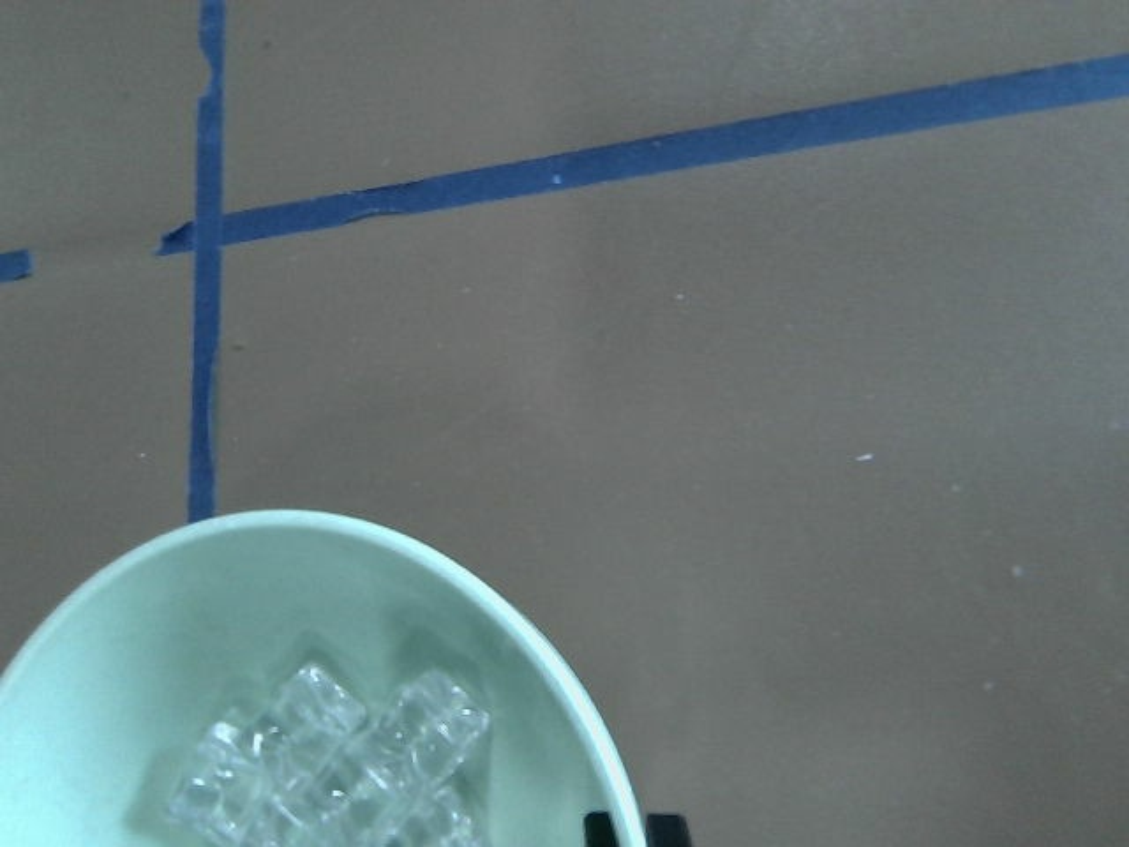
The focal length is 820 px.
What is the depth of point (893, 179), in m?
0.199
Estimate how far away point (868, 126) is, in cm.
20.1
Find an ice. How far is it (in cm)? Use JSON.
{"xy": [314, 775], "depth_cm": 19.4}
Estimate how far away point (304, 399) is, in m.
0.239
